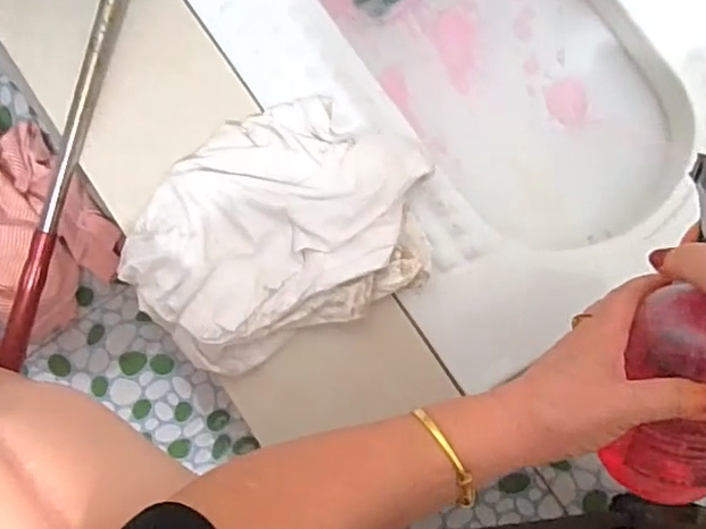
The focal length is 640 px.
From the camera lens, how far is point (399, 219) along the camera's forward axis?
1.918 feet

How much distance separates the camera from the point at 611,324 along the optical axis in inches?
15.33

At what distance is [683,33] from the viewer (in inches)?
23.92

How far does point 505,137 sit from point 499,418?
42.3 centimetres

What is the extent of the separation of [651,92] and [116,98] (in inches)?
20.95

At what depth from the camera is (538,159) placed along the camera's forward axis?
2.277ft

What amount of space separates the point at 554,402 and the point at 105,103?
51.0cm

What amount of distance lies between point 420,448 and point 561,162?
44.0 centimetres

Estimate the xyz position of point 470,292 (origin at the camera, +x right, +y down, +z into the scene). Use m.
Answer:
(0.107, 0.026, 0.594)

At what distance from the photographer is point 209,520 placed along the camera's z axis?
0.989 ft

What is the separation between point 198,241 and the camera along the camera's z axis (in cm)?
58.4

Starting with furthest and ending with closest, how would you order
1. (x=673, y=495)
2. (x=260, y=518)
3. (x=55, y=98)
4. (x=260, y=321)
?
(x=55, y=98) → (x=260, y=321) → (x=673, y=495) → (x=260, y=518)

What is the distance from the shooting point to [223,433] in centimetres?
72.0

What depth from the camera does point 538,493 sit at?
0.704 m

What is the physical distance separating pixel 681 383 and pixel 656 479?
3.31 inches

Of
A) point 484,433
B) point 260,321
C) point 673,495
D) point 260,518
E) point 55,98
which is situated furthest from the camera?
point 55,98

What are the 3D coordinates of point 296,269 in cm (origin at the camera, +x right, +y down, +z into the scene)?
(-5.2, 0.5, 57.7)

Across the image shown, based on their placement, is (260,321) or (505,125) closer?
(260,321)

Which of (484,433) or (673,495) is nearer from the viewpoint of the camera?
(484,433)

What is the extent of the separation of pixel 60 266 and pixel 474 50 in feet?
1.710

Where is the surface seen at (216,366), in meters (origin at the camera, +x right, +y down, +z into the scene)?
(-0.128, 0.095, 0.588)

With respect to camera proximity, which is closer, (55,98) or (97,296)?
(55,98)

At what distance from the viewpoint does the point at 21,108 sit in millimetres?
735
